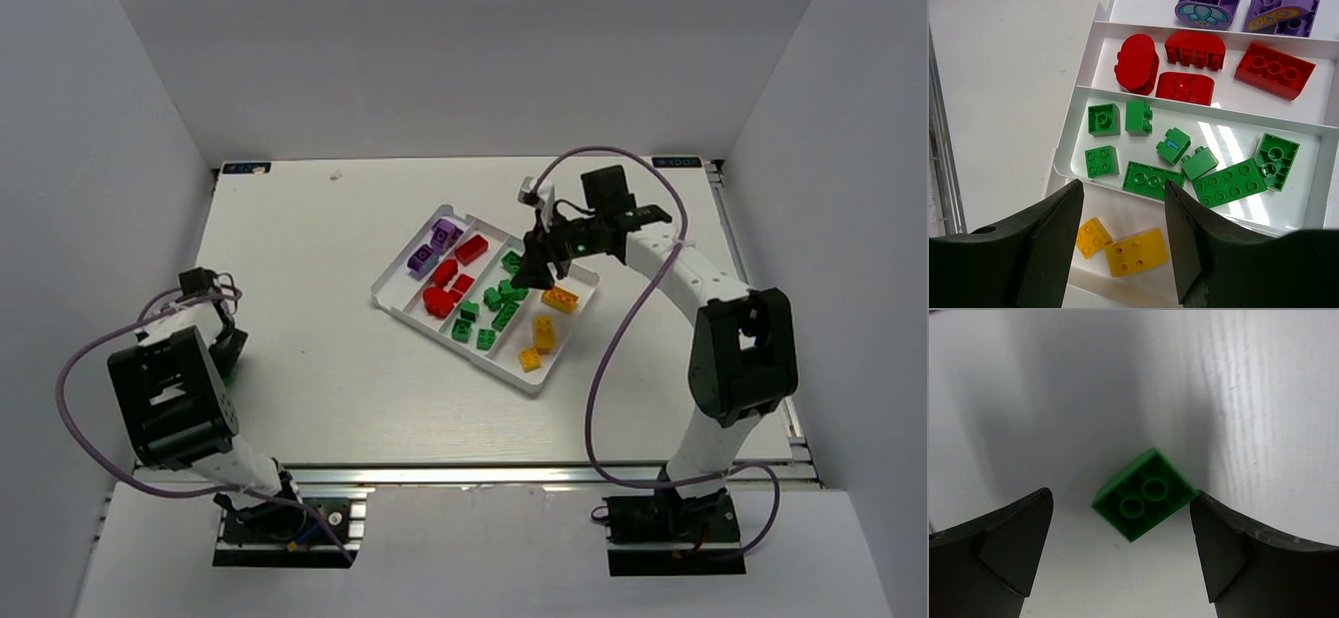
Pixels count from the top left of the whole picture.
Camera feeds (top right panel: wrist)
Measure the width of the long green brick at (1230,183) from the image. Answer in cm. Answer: Somewhere near 3.1 centimetres.
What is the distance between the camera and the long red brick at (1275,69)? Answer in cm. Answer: The depth is 25.0 centimetres.
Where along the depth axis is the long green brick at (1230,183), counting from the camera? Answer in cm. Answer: That's 23.8 centimetres.
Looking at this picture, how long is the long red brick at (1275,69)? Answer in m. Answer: Probably 0.065 metres.
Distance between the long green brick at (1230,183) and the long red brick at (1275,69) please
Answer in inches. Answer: Close to 4.9 inches.
